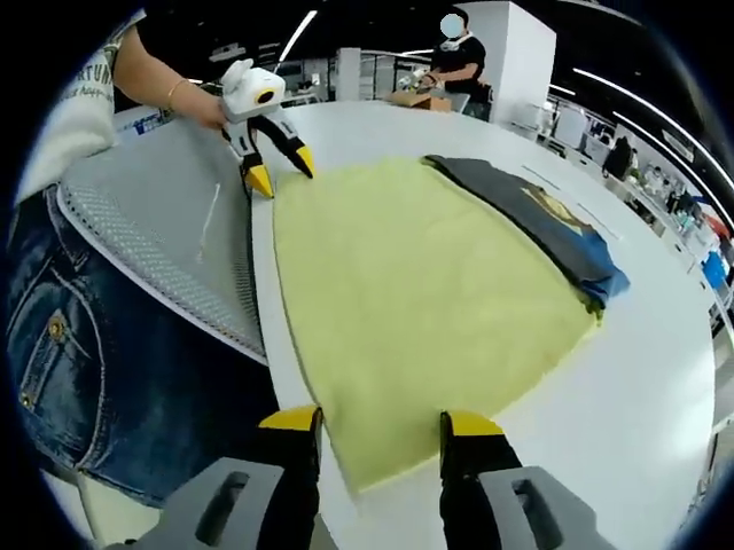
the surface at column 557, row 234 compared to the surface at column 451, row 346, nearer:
The surface at column 451, row 346.
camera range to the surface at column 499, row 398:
12 centimetres.
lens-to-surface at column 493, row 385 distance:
13 centimetres.
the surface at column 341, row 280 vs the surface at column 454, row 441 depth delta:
10 centimetres.
